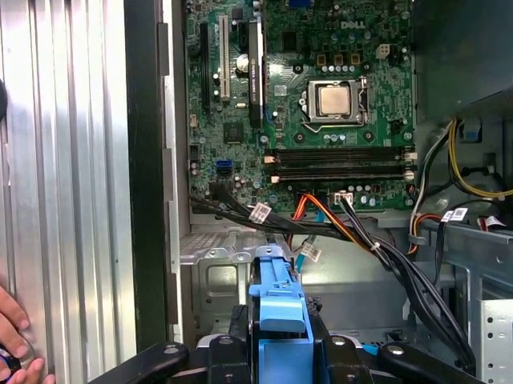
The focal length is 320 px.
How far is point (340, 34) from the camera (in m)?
0.341
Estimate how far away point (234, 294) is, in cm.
36.0
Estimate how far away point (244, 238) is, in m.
0.284
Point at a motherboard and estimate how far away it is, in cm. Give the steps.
Location: (300, 83)
Edge pixels: (189, 106), (412, 103)
Apparent size = √((412 - 189)² + (106 - 103)²) = 223 px
Real size ≈ 24.4 cm
Depth = focal length × real size / apparent size = 320 × 24.4 / 223 = 35.0 cm
